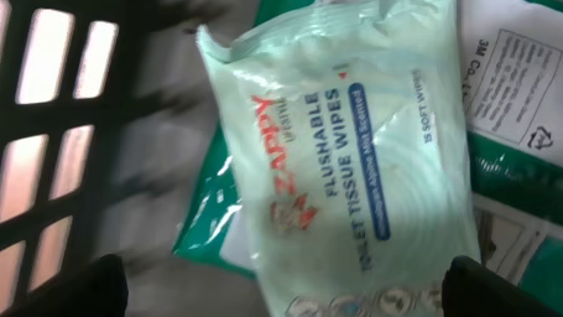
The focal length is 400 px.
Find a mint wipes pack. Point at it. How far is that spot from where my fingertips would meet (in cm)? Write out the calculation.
Where the fingertips would meet: pixel (277, 278), depth: about 9.5 cm
Mint wipes pack: pixel (337, 79), depth: about 11.8 cm
Ahead = object depth - fingertip depth = 11.8 - 9.5 = 2.3 cm
Right of the fingertips: about 1.7 cm
Down from the fingertips: about -5.0 cm
Straight-line distance = sqrt(ahead^2 + right^2 + down^2) = sqrt(2.3^2 + 1.7^2 + (-5.0)^2) = 5.8 cm
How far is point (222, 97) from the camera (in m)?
0.13
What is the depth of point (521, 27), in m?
0.13
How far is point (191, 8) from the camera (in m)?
0.14
